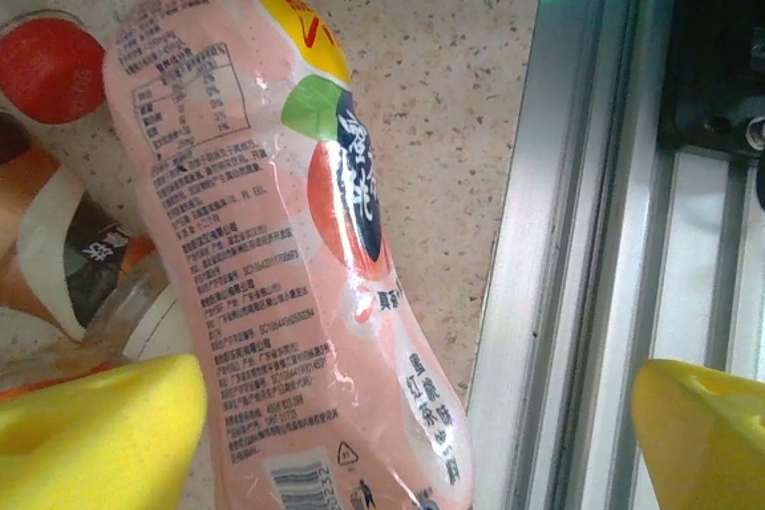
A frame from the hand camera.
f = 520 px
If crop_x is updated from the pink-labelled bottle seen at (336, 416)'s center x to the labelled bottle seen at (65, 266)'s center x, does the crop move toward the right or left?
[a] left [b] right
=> [a]
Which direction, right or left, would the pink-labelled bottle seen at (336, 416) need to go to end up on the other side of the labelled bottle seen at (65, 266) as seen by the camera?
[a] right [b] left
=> [b]
